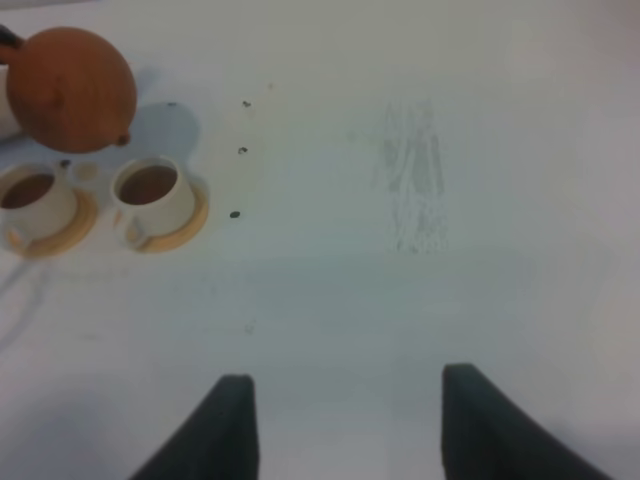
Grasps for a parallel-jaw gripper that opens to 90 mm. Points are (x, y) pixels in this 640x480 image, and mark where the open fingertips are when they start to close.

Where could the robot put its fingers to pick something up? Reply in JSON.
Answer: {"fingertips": [[105, 233], [205, 188]]}

